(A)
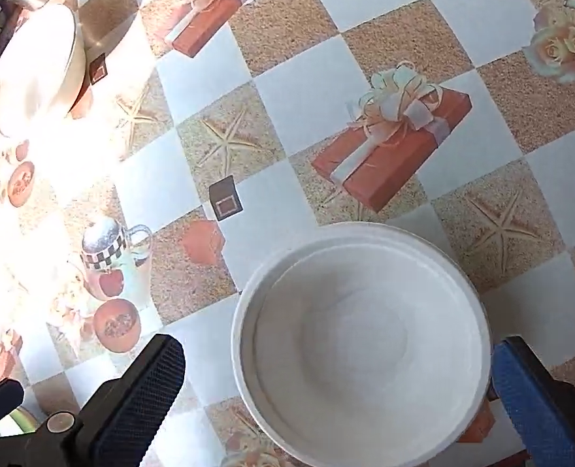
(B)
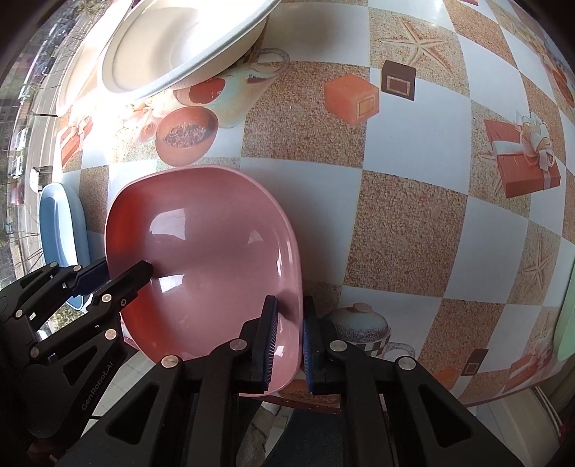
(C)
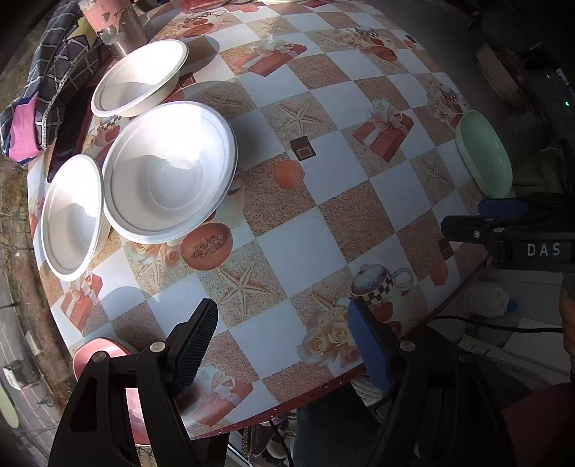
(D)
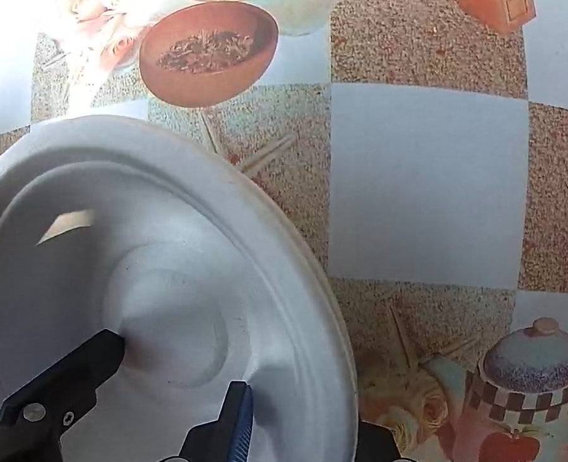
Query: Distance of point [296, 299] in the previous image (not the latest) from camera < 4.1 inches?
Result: Nope
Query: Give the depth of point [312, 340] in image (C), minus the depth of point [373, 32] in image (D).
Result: 3.3 inches
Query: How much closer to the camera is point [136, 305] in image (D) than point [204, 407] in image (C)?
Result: 2.8 inches
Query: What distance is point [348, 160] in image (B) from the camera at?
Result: ~3.0 inches
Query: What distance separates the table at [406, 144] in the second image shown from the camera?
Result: ~2.7 inches
